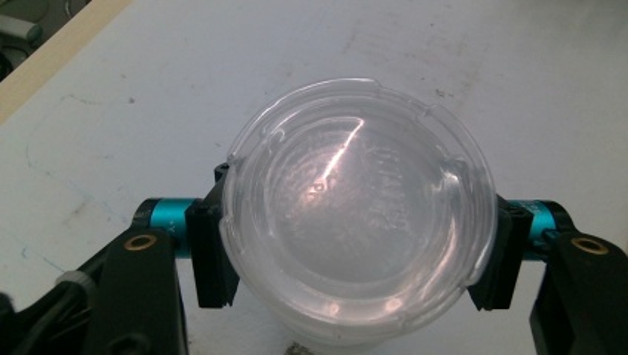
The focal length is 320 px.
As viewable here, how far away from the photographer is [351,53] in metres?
0.31

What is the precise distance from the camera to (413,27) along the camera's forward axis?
0.32 m

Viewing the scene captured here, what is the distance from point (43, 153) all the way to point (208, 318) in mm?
214

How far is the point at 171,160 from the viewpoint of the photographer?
274 millimetres

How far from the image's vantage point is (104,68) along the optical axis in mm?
317

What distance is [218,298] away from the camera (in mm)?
84

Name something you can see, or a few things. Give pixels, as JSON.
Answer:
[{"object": "clear plastic tub", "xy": [359, 212]}]

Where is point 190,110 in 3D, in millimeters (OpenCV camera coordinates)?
(-113, -62, 293)

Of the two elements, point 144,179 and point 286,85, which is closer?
point 144,179

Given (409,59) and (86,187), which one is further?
(409,59)

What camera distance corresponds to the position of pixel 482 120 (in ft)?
0.89

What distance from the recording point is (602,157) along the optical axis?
0.26m

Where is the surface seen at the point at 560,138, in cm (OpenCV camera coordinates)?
(20.3, -3.2, 26.3)

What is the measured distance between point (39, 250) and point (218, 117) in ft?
0.57

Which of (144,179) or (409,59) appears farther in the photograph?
(409,59)

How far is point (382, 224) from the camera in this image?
0.08 meters

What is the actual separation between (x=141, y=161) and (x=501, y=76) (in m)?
0.33

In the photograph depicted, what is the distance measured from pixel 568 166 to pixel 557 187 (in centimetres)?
2.2
